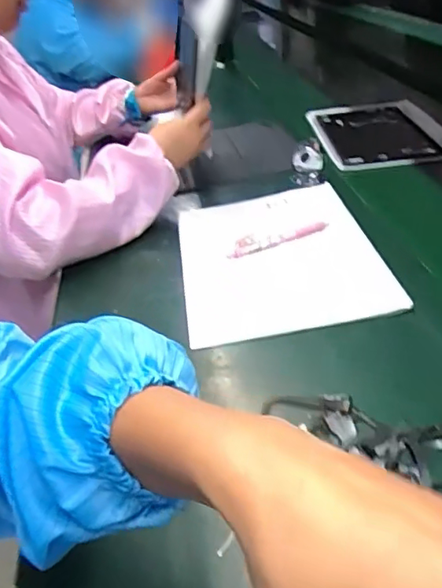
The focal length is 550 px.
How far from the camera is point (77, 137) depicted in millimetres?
1130

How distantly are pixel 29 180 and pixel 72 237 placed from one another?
9.6 centimetres

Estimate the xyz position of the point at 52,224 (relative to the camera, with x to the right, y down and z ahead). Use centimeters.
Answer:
(-19.3, -8.1, 63.4)

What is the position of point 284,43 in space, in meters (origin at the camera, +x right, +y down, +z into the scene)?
(0.303, -1.199, 2.568)

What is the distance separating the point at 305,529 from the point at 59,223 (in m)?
0.54

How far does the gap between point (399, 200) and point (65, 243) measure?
0.42 metres

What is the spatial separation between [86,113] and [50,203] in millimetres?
544

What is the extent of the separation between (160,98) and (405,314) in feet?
2.38

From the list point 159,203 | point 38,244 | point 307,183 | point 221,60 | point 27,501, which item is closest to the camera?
point 27,501

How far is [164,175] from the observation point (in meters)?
0.71

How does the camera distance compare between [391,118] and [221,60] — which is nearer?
[391,118]

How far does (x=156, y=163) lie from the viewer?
710mm

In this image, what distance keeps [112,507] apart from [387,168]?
709 millimetres

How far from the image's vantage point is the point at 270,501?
17.6 cm

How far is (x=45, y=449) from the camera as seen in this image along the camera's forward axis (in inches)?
9.46

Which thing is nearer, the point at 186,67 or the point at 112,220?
the point at 112,220

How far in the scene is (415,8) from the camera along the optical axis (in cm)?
225.9

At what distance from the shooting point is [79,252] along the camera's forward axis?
0.67 m

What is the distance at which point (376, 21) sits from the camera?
2417 mm

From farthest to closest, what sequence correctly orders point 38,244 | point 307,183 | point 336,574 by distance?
point 307,183 → point 38,244 → point 336,574

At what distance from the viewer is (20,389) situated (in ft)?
0.82

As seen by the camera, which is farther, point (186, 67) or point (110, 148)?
point (186, 67)

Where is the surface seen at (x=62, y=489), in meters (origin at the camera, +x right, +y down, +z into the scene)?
(-0.069, 0.085, 0.247)
